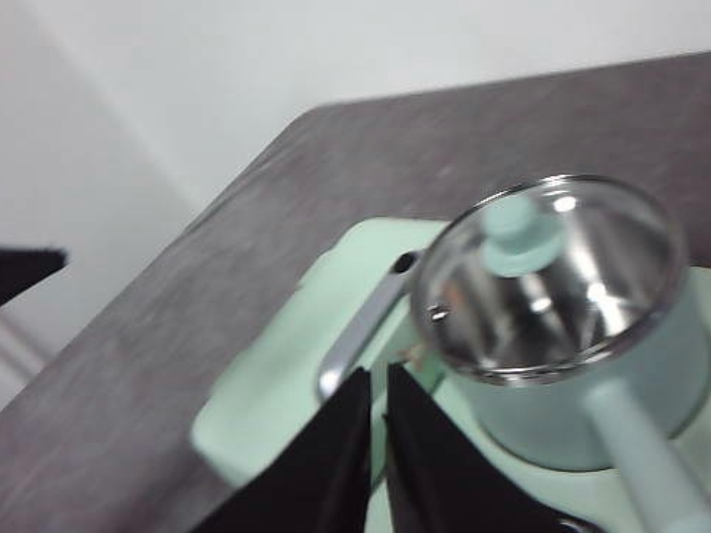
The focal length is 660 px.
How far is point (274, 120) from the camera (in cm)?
122.5
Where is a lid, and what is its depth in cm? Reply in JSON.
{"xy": [544, 283], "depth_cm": 36.2}
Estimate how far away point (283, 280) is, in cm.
76.7
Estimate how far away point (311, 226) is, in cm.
83.6
